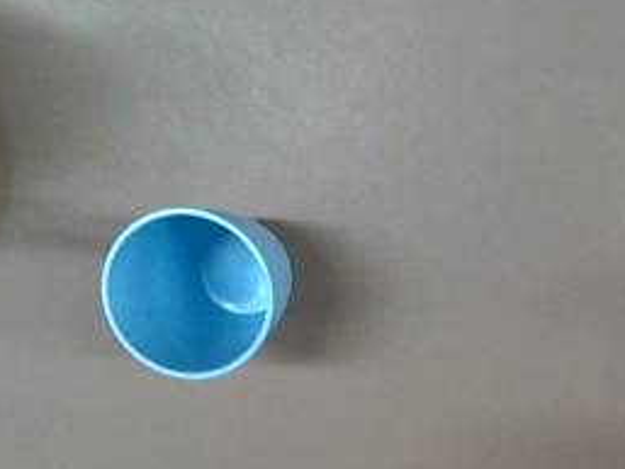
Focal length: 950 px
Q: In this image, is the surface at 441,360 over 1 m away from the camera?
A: nope
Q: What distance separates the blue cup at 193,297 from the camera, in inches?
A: 21
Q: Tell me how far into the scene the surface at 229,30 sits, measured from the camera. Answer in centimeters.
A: 53
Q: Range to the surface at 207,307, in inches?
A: 21
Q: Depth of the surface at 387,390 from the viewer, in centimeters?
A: 53
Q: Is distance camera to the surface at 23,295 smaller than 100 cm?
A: yep
